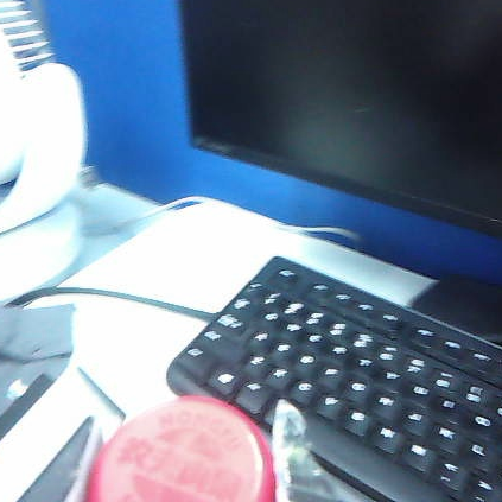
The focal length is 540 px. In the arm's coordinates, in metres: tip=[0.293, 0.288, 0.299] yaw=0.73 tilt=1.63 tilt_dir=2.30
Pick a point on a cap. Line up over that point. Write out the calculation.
Cap: pixel (182, 455)
Where the gripper would land: (187, 425)
Error right in the image ~ 0.000 m
Error up in the image ~ -0.008 m
Image right, in the arm's axes = (cos(yaw), sin(yaw)) = (cos(0.73), sin(0.73)) = (0.745, 0.667)
Image up, in the arm's axes = (-sin(yaw), cos(yaw)) = (-0.667, 0.745)
Move = error right * image right + error up * image up = 0.000 * (0.745, 0.667) + (-0.008) * (-0.667, 0.745) = (0.005, -0.006) m
New position = tip + move = (0.293, 0.288) + (0.005, -0.006) = (0.298, 0.282) m
Distance to move = sqrt(0.005**2 + (-0.006)**2) = 0.008 m
Lined up already (within 0.02 m)? 0.008 < 0.02, so yes
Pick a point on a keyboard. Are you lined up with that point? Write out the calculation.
Keyboard: pixel (410, 377)
Where the gripper would land: (187, 425)
Error right in the image ~ 0.114 m
Error up in the image ~ 0.200 m
Image right, in the arm's axes = (cos(yaw), sin(yaw)) = (cos(0.73), sin(0.73)) = (0.745, 0.667)
Image up, in the arm's axes = (-sin(yaw), cos(yaw)) = (-0.667, 0.745)
Move = error right * image right + error up * image up = 0.114 * (0.745, 0.667) + 0.200 * (-0.667, 0.745) = (-0.048, 0.225) m
New position = tip + move = (0.293, 0.288) + (-0.048, 0.225) = (0.245, 0.513) m
Distance to move = sqrt((-0.048)**2 + 0.225**2) = 0.230 m
Lined up (within 0.02 m)? 0.230 >= 0.02, so no
